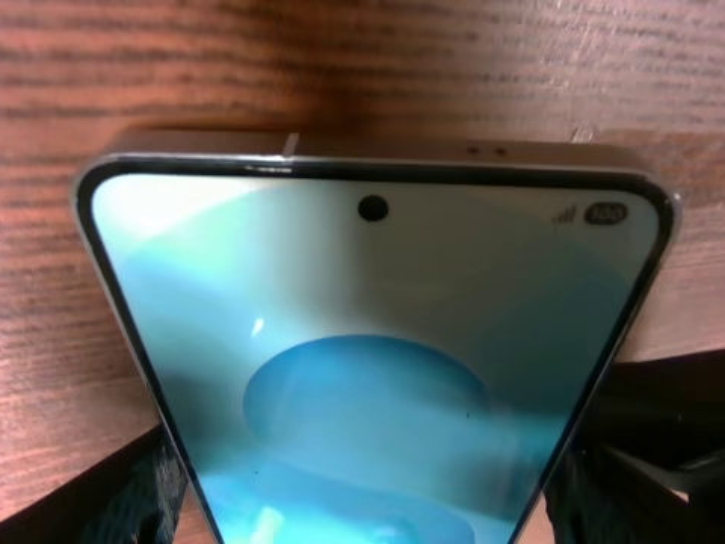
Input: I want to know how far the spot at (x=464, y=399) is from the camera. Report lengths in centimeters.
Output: Looks like 7.7 centimeters.
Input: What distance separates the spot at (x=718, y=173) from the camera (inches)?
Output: Close to 4.1 inches.
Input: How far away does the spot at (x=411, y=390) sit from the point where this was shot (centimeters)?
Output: Somewhere near 7.6 centimeters.
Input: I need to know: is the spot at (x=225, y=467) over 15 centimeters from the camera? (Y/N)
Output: N
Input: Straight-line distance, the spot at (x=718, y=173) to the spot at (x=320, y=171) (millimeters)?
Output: About 97 millimeters apart.
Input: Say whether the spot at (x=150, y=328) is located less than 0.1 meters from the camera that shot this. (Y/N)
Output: Y
